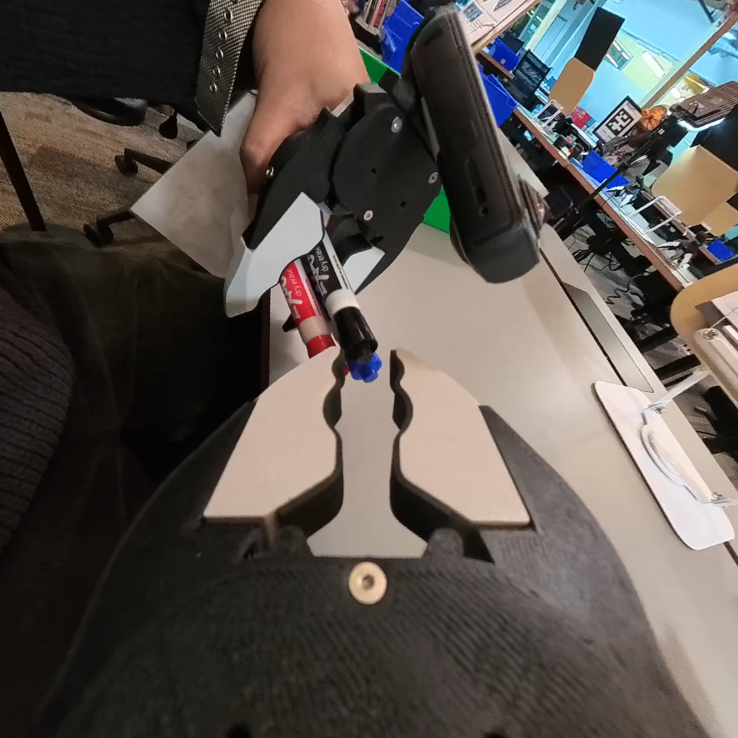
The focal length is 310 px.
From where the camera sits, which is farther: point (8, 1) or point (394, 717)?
point (8, 1)

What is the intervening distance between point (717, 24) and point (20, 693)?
8104 millimetres

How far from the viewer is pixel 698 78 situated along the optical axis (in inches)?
175.88

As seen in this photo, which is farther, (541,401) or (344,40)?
(541,401)

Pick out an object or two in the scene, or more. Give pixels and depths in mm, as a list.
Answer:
- white tissue [191, 207]: 770 mm
- cap [365, 369]: 164 mm
- pale table [479, 339]: 387 mm
- dark knit garment [36, 379]: 162 mm
- black marker [347, 315]: 156 mm
- red marker [305, 307]: 174 mm

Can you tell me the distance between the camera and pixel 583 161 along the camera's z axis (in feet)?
7.100

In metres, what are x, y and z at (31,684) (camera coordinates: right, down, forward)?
(-0.162, 0.151, 0.148)

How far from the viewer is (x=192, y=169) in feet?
2.365

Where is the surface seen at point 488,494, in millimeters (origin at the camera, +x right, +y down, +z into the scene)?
(27, 28, 70)

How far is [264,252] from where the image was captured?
16.4cm

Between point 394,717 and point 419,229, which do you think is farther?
point 419,229

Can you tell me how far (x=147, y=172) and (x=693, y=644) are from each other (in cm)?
180.6

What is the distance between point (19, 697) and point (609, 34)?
123.23 inches

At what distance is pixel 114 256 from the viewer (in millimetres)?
289

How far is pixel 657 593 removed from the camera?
0.977 ft

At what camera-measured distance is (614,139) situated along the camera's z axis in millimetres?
2550

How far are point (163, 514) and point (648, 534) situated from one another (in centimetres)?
47.0

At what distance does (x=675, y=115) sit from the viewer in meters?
1.472
